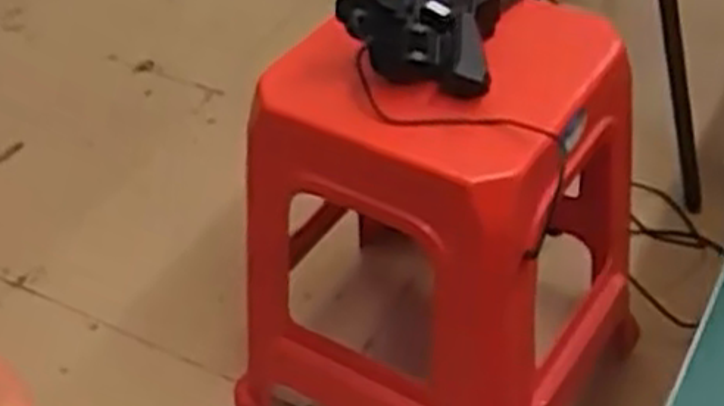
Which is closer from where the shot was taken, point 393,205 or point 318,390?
point 393,205

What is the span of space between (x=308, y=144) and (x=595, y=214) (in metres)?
0.469

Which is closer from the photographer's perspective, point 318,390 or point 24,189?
point 318,390

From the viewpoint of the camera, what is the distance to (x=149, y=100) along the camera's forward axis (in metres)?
1.852

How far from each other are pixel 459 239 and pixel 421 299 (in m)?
0.518

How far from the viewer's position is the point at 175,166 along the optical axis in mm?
1839

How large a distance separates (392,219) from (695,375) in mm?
545

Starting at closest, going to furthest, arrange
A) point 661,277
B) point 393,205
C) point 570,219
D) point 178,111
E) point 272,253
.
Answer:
point 393,205 → point 272,253 → point 570,219 → point 661,277 → point 178,111

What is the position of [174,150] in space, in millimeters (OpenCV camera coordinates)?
(-326, -91, 1839)

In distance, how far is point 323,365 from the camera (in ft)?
3.846

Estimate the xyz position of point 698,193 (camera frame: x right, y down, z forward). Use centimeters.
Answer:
(52.7, -1.4, 168.2)

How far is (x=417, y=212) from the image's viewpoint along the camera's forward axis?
97.4 cm

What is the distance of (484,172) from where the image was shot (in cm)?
93.8

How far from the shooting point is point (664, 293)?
149.4cm

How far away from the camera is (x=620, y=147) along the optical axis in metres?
1.120

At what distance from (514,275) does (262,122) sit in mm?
283

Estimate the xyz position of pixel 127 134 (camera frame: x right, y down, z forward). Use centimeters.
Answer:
(-41.7, -12.2, 187.6)

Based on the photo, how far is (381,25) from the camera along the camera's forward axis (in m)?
0.994

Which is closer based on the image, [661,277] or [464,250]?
[464,250]

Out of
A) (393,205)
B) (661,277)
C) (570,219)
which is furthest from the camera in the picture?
(661,277)

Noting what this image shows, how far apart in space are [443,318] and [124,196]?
0.982 meters

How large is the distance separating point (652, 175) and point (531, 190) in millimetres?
835

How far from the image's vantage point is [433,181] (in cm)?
94.0
